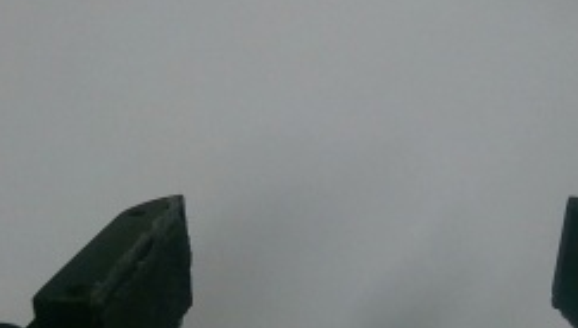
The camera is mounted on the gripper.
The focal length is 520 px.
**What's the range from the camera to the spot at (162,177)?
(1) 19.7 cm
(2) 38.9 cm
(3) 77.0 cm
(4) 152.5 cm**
1

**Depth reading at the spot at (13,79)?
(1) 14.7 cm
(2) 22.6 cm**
2

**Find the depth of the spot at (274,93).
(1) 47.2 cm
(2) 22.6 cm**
2

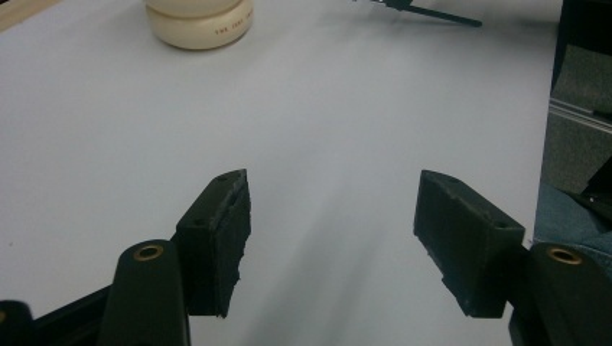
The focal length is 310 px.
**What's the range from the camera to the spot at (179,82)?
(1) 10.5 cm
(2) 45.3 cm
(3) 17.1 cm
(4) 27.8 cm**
4

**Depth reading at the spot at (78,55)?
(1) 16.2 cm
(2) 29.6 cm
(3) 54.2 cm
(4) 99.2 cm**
2

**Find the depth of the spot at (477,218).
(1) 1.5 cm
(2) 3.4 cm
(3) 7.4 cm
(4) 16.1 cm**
3

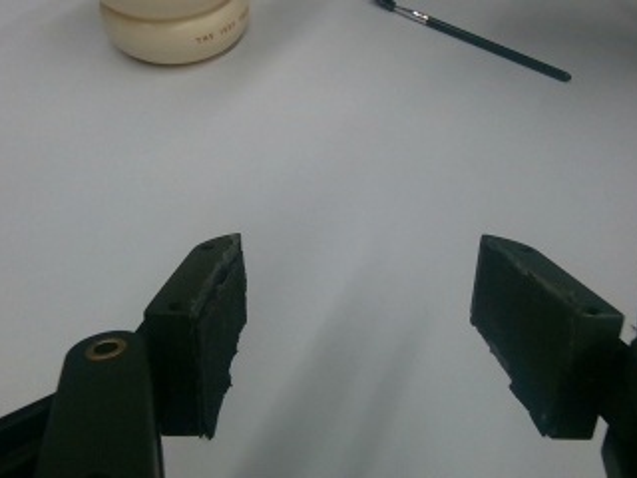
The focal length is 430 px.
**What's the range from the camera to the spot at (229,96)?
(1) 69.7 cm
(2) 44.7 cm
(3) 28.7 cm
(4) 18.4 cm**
3

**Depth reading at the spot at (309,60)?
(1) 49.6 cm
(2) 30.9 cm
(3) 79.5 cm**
2

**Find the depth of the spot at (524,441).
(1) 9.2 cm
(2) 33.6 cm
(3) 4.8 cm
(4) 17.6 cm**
4

